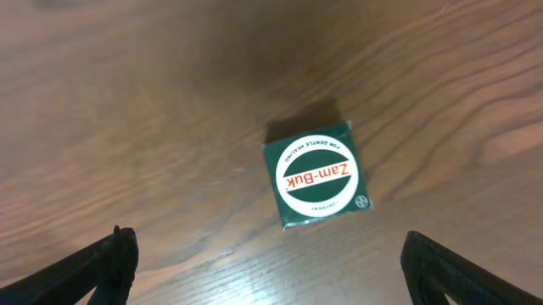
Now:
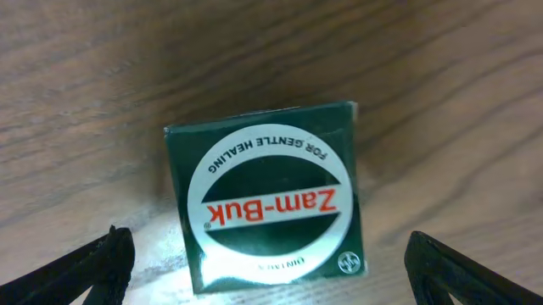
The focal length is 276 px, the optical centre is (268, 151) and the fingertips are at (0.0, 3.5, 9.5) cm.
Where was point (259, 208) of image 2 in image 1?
[311, 177]
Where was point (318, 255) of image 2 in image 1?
[344, 199]
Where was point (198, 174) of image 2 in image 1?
[280, 163]
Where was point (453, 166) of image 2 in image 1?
[416, 150]
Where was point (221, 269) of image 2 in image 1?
[295, 211]
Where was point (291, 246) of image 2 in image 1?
[329, 195]
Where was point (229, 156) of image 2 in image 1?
[294, 152]
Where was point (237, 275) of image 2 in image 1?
[304, 214]
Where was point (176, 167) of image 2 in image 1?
[268, 162]
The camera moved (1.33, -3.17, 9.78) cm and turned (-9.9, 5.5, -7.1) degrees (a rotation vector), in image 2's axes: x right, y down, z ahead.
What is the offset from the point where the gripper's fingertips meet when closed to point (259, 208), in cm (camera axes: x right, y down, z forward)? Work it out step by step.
Same point in image 1: (311, 177)
Lens distortion: small
With the camera's turn undone = (311, 177) rotated by (9.9, -5.5, 7.1) degrees = (284, 133)
Parallax in y = 133 - 208 = -75 px
Pixels from centre = 133 - 151 = -18 px
Depth = (focal length * move down - pixels from centre * move ahead) / parallax = (276 * (-3.17) - (-18) * 9.78) / (-75) = (-874.92 - (-176.04)) / (-75) = -698.88 / (-75) = 9.3 cm
Right of the camera = (x - centre x) * depth / focal length = (259 - 268) * 9.3 / 276 = -0.3 cm
Down from the camera = (y - centre y) * depth / focal length = (208 - 151) * 9.3 / 276 = 1.9 cm
Offset = (right, down, depth) - fingertips = (-0.3, 1.9, 9.3) - (0.0, 3.5, 9.5) = (-0.3, -1.6, -0.2) cm
Between the fingers? maybe
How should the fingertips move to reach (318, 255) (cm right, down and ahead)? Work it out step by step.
Same point in image 1: (344, 199)
Lens distortion: small
With the camera's turn undone = (344, 199) rotated by (9.9, -5.5, 7.1) degrees = (312, 157)
Parallax in y = 157 - 255 = -98 px
Pixels from centre = 157 - 151 = 6 px
Depth = (focal length * move down - pixels from centre * move ahead) / parallax = (276 * (-3.17) - 6 * 9.78) / (-98) = (-874.92 - 58.68) / (-98) = -933.6 / (-98) = 9.5 cm
Right of the camera = (x - centre x) * depth / focal length = (318 - 268) * 9.5 / 276 = 1.7 cm
Down from the camera = (y - centre y) * depth / focal length = (255 - 151) * 9.5 / 276 = 3.6 cm
Offset = (right, down, depth) - fingertips = (1.7, 3.6, 9.5) - (0.0, 3.5, 9.5) = (1.7, 0.1, 0.0) cm
Between the fingers? yes
